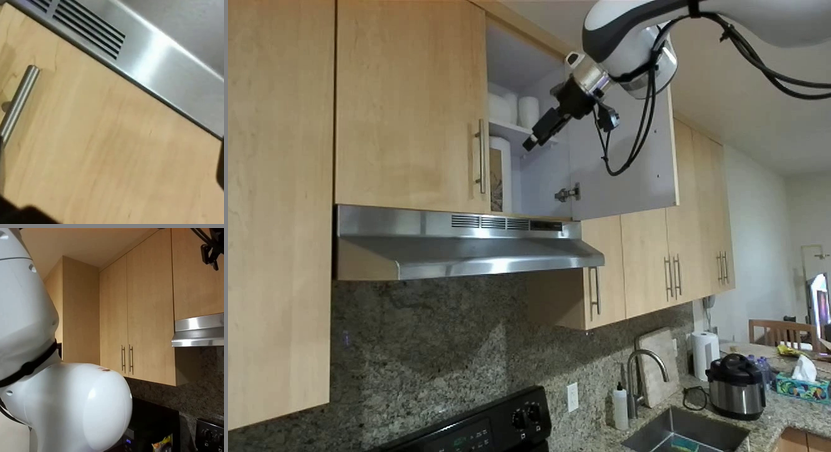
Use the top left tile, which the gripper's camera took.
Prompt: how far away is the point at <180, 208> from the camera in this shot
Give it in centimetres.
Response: 45.6

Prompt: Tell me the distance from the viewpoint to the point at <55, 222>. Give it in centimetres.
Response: 9.4

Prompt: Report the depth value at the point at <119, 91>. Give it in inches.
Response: 16.5

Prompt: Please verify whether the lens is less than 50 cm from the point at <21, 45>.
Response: Yes

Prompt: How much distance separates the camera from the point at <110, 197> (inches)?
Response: 15.9

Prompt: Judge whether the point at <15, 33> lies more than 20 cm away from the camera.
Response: Yes

